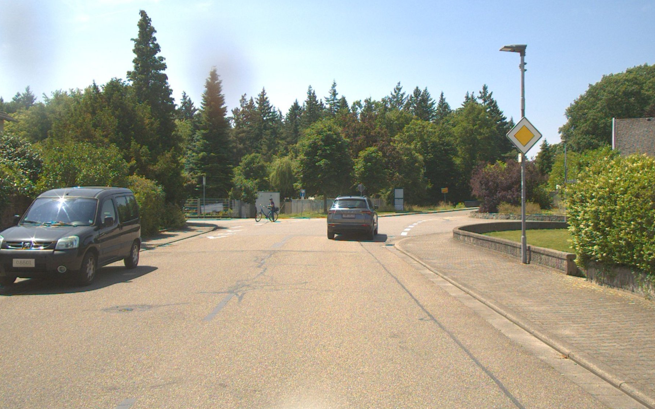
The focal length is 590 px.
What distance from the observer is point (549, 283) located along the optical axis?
33.4 ft

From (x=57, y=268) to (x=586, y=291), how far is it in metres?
8.78

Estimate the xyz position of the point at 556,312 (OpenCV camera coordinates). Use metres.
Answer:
(3.06, 1.38, 7.88)

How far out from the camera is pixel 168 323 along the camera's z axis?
24.2ft

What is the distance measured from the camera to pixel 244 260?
14669mm

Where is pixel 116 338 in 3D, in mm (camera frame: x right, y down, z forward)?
(-2351, 1431, 6585)

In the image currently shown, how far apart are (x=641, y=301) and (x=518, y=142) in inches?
221

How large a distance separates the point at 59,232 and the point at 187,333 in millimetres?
5093

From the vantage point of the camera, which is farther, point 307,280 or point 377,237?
point 377,237

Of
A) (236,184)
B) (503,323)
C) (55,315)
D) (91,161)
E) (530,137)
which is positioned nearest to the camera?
(503,323)

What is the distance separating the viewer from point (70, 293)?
394 inches

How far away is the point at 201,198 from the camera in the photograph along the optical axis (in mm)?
55153

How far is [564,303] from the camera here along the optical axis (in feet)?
27.9

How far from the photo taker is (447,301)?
29.2 ft

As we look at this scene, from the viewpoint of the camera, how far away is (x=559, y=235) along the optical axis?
22.3 m

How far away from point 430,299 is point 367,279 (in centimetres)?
243

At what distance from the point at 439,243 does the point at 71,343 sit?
14.8m

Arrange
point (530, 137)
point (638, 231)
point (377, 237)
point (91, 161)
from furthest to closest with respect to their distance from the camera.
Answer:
point (377, 237) → point (91, 161) → point (530, 137) → point (638, 231)

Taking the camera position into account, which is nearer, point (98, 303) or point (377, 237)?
point (98, 303)

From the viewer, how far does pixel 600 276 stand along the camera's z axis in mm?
9897

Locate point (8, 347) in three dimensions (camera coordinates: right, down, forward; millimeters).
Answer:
(-3395, 1458, 6292)

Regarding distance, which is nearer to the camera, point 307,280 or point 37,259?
point 37,259

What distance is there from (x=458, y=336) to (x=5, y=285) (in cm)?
810
